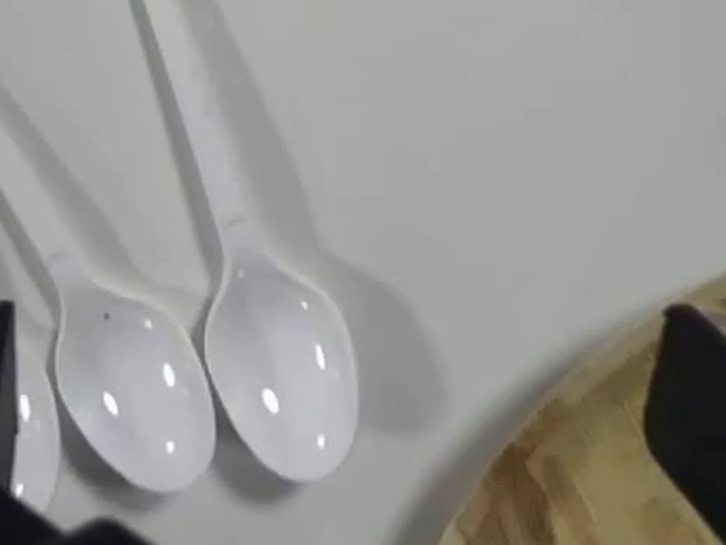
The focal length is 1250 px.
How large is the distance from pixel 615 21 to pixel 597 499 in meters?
0.123

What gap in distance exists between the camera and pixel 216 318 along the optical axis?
331 mm

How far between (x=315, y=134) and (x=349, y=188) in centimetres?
1.7

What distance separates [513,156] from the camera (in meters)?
0.330

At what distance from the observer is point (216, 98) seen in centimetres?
31.6

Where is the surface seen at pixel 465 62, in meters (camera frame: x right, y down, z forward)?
(0.025, -0.053, 0.322)

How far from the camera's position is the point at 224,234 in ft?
1.068

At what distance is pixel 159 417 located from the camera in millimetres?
325

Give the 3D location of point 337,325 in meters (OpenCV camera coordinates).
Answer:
(-0.007, 0.014, 0.336)

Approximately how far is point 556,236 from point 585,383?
0.124 ft

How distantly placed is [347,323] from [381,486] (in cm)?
4.8

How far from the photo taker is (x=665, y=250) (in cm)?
34.2

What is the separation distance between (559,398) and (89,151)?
135 millimetres

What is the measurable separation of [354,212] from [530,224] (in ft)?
0.148

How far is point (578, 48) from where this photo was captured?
32.4cm

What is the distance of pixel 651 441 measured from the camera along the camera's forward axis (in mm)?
178

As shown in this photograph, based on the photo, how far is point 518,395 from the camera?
349 mm

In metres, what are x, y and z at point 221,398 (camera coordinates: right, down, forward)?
(-0.038, 0.034, 0.337)
